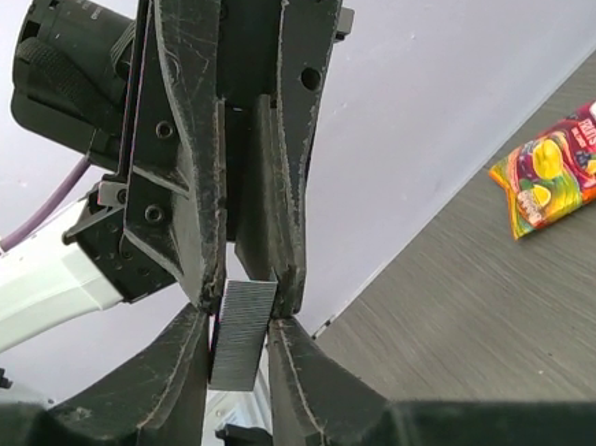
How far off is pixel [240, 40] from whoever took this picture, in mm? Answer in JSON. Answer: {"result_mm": 186}
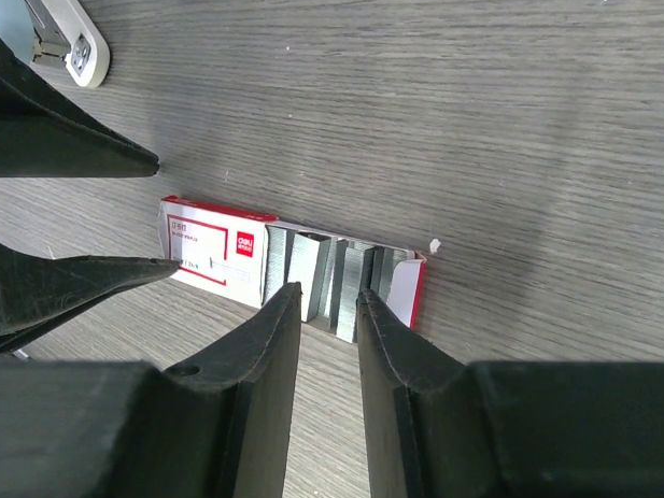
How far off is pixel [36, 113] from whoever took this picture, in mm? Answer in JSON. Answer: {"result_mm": 144}
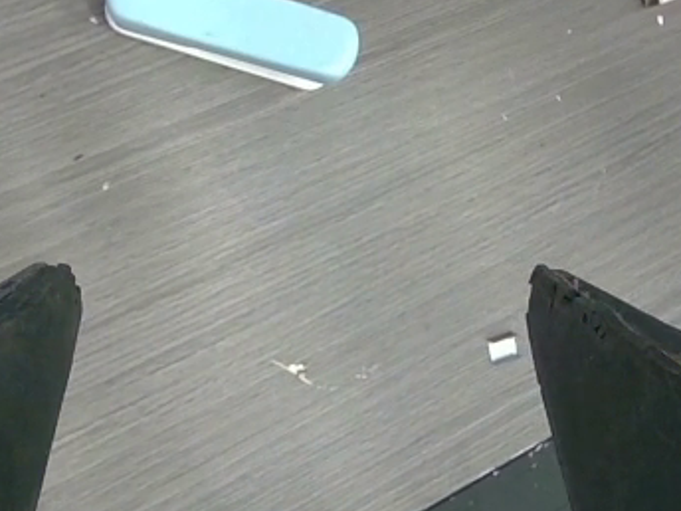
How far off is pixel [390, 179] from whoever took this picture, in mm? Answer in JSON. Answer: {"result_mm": 387}
